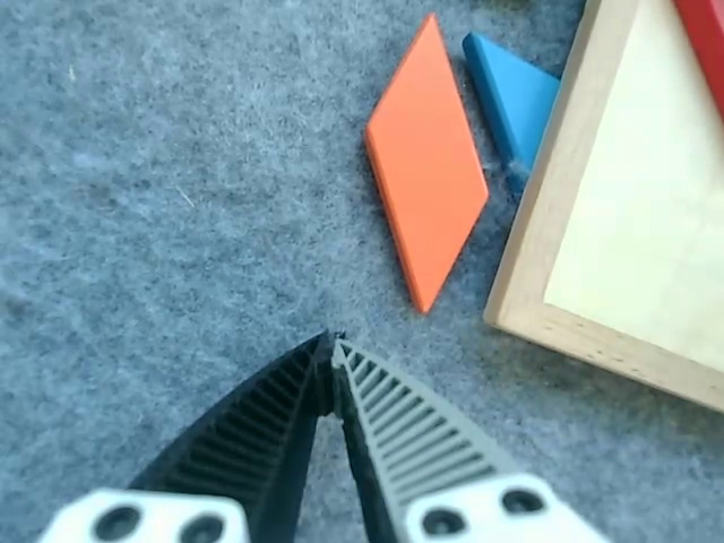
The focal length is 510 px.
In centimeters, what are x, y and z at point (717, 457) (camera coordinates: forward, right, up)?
(14.2, 9.9, -5.1)

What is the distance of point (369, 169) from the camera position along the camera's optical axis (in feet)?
0.44

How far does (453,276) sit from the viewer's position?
0.442 ft

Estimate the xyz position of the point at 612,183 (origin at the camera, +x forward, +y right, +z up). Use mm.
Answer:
(133, 65, 23)

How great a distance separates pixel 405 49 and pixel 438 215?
0.05 metres

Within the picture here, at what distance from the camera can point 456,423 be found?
9.1 centimetres

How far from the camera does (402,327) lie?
133mm

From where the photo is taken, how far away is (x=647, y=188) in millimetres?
135

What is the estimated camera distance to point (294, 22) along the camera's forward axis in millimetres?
132

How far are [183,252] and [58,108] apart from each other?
47 millimetres

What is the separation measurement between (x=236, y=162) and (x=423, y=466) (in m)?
0.09

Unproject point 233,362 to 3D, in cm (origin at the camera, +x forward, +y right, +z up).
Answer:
(12.8, -3.2, -2.2)

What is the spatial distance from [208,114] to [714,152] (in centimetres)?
13.3

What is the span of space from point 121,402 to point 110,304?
0.94 inches

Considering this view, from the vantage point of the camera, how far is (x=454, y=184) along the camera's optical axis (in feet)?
0.42

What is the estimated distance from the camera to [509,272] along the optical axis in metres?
0.12

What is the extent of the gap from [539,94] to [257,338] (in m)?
0.10

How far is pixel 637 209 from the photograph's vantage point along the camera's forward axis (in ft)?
0.44
